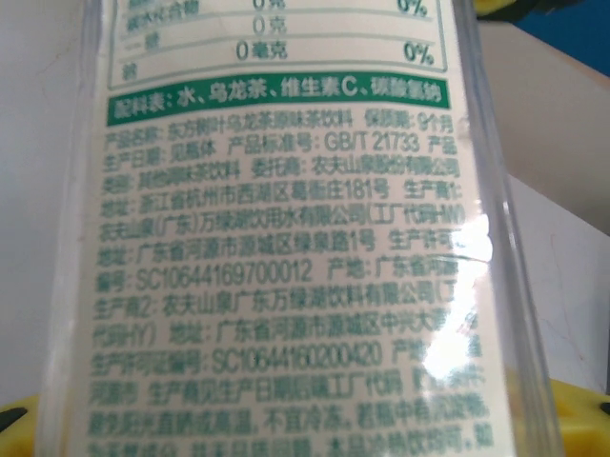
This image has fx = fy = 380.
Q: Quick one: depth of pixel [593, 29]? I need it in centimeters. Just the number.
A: 41.3
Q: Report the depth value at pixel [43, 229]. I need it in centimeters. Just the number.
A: 25.4
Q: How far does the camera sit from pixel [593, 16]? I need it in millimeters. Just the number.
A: 407
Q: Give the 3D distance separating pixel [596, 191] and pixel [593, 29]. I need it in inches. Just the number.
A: 7.9
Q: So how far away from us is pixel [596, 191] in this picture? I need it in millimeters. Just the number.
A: 493
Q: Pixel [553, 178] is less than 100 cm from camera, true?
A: Yes.
